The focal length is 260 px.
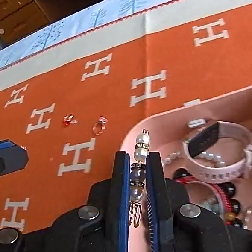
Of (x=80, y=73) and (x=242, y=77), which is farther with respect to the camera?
(x=80, y=73)

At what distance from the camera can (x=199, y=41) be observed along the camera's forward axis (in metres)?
0.323

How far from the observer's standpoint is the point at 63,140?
0.338m

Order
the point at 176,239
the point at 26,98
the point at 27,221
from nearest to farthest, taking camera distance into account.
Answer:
the point at 176,239, the point at 27,221, the point at 26,98

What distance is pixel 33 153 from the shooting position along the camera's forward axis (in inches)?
13.76

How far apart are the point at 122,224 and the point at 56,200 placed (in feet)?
0.768

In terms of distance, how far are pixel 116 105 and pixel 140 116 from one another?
0.137 feet

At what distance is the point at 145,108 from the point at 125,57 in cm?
10.6

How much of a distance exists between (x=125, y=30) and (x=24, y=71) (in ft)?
0.749

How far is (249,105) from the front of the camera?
21.3 cm

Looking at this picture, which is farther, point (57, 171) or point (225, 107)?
point (57, 171)

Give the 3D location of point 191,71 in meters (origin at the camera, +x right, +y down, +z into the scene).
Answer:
(0.079, -0.064, 0.301)

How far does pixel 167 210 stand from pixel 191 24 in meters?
0.329

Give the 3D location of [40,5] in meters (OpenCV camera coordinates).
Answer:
(-0.440, -0.598, 1.176)

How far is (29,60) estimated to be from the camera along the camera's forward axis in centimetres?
51.7

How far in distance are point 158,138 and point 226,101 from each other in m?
0.075

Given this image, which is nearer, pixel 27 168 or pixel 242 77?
pixel 242 77

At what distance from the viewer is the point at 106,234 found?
2.87 inches

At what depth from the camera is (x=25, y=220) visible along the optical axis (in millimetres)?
292

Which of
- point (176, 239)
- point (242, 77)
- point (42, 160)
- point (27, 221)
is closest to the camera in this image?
point (176, 239)

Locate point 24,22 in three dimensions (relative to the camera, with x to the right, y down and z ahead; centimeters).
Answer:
(-55.7, -54.5, 125.6)

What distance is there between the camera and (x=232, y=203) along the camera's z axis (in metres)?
0.187

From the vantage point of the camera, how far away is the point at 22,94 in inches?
17.68
